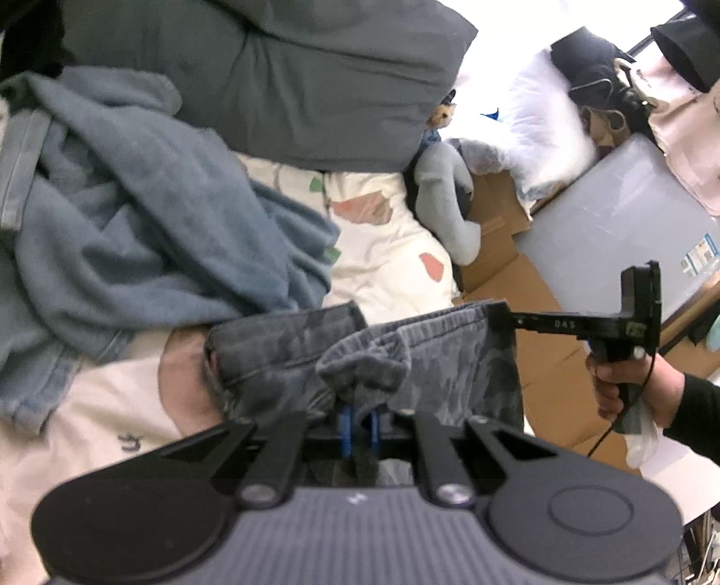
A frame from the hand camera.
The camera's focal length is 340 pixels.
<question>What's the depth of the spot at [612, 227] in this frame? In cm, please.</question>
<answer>around 63.6 centimetres</answer>
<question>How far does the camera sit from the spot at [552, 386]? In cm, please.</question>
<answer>around 67.0 centimetres</answer>
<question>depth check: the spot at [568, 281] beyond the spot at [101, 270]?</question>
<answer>yes</answer>
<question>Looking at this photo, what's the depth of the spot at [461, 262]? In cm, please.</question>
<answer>around 74.3 centimetres</answer>
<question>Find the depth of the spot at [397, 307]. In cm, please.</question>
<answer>around 51.6 centimetres</answer>
